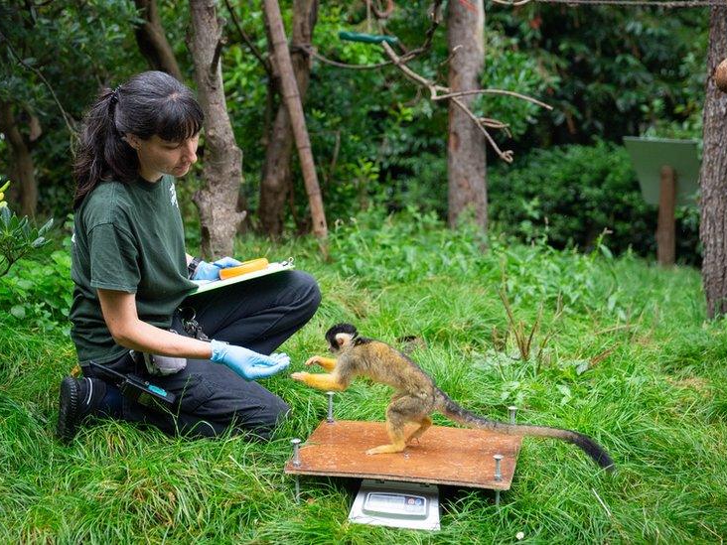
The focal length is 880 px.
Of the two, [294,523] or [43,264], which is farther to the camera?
[43,264]

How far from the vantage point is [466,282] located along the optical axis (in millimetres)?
6111

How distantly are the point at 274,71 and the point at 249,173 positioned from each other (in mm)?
2004

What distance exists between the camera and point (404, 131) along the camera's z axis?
10.3 m

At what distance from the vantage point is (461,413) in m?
3.47

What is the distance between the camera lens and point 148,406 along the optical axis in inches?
144

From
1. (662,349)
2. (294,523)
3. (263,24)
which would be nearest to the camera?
(294,523)

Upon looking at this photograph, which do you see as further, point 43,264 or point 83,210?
point 43,264

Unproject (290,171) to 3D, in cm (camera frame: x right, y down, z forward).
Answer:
(-64, -88, 762)

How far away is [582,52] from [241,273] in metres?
9.13

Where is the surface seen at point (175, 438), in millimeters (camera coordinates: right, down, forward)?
(-791, 697, 3664)

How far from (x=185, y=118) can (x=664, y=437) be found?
2.47 meters

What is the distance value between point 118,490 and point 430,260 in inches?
140

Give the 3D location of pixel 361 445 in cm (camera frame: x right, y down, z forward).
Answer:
(-1, 69, 353)

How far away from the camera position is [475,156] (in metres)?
8.65

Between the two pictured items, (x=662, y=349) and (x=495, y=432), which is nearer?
(x=495, y=432)

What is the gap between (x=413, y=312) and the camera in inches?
212

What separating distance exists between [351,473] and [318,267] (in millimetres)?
3168

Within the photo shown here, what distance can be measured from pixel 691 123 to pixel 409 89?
356 centimetres

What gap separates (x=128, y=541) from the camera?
10.2 ft

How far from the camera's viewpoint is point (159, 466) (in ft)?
11.1

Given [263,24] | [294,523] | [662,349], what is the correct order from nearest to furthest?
1. [294,523]
2. [662,349]
3. [263,24]

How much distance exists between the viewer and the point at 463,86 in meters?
8.41
